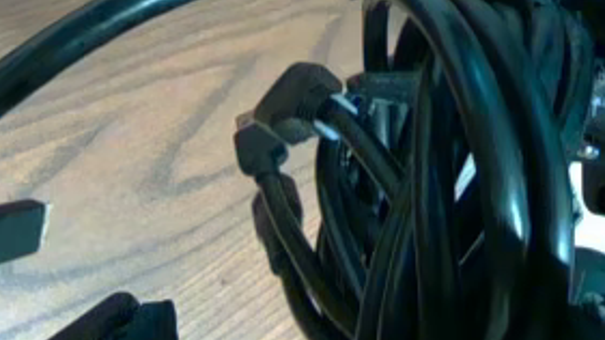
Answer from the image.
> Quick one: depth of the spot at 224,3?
Its depth is about 45.3 cm.
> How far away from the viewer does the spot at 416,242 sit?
Around 9.9 cm.
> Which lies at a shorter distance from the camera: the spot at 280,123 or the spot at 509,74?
The spot at 509,74 is in front.
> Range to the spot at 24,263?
Maybe 37.5 cm.
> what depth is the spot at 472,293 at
9.8 cm, roughly.
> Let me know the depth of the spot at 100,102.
It's roughly 40.0 cm from the lens.
